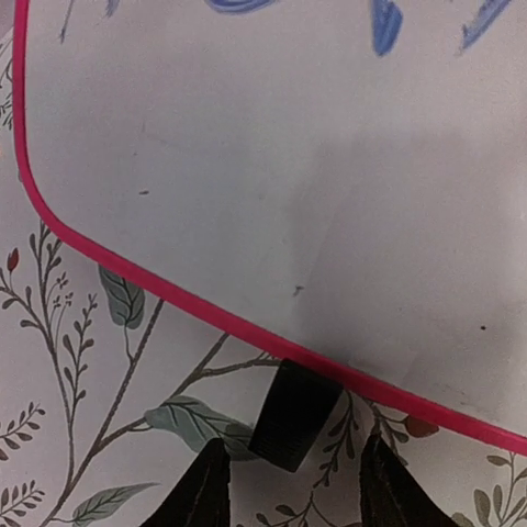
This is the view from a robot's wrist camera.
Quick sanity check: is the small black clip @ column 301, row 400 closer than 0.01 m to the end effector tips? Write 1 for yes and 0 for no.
0
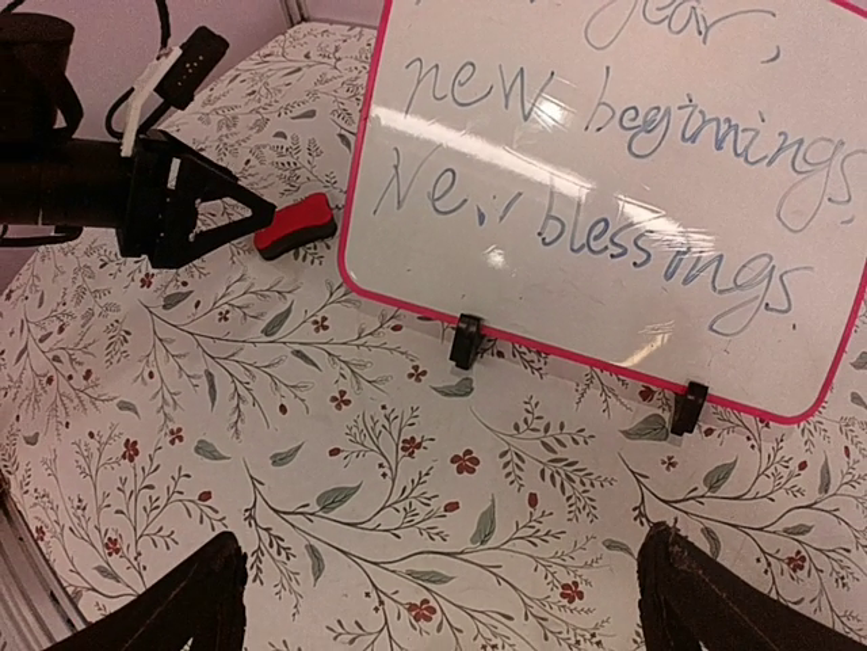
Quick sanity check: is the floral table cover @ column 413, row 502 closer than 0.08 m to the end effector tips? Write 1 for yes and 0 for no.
0
